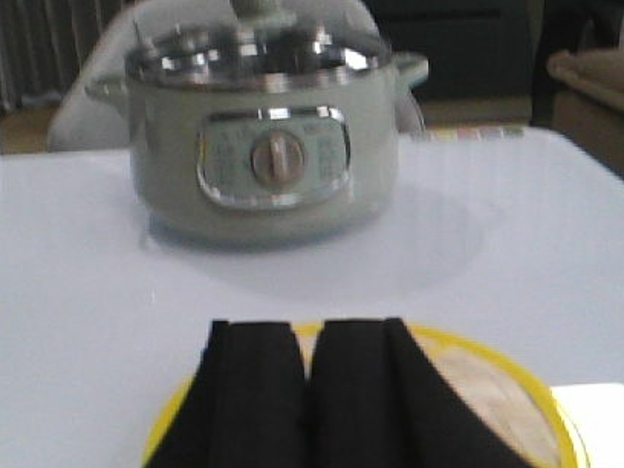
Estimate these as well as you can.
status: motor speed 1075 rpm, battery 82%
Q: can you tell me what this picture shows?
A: a greenish-grey electric pot sits on a white table, with dark gripper fingers in front over a round, yellow-rimmed object.
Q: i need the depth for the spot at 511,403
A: 16.0in
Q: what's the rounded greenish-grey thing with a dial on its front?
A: it looks like an electric cooking pot with a clear lid.
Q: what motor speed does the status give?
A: the motor speed is 1075 rpm.
